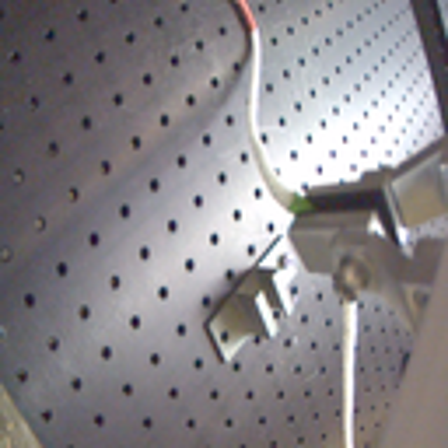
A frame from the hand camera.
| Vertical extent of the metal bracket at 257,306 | 3.0cm |
